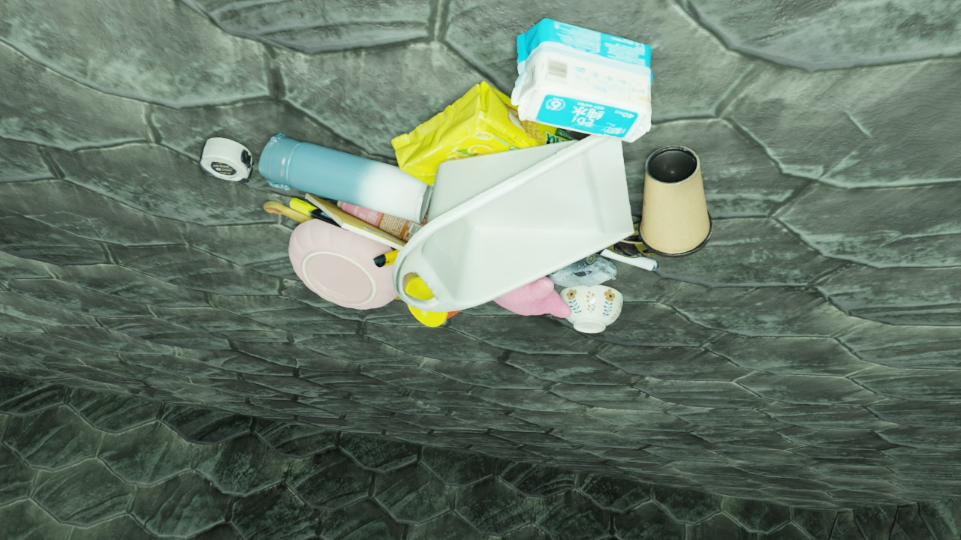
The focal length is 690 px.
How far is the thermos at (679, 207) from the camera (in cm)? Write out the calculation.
Edges: (675, 146), (674, 256)
Real size across the line of sight ≈ 13.6 cm
Size in pixels = √((675 − 674)² + (256 − 146)²) = 110 px
Depth = focal length × real size / size in pixels = 690 × 13.6 / 110 = 85.3 cm
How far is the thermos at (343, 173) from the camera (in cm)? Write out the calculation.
Edges: (260, 155), (427, 202)
Real size across the line of sight ≈ 22.3 cm
Size in pixels = √((427 − 260)² + (202 − 155)²) = 173 px
Depth = focal length × real size / size in pixels = 690 × 22.3 / 173 = 88.9 cm
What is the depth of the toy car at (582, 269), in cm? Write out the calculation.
Edges: (554, 284), (613, 263)
Real size across the line of sight ≈ 10.2 cm
Size in pixels = √((613 − 554)² + (284 − 263)²) = 63 px
Depth = focal length × real size / size in pixels = 690 × 10.2 / 63 = 111.7 cm
